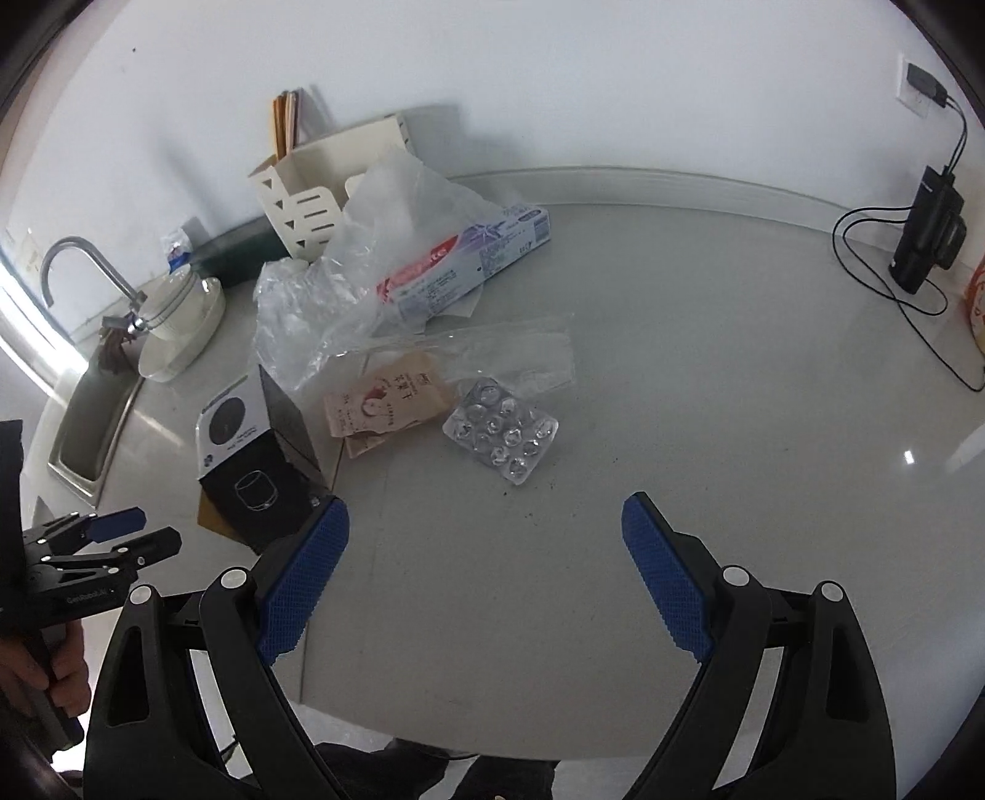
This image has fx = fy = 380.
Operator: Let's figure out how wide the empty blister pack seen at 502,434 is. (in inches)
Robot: 3.2 inches
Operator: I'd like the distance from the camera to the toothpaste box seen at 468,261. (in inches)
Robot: 14.2 inches
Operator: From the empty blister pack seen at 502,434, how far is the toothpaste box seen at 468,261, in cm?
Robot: 18.0 centimeters
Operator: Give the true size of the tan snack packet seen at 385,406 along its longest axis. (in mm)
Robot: 106 millimeters
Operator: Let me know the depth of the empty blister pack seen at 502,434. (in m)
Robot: 0.295 meters
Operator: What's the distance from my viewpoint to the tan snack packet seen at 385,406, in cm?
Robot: 30.1 centimeters
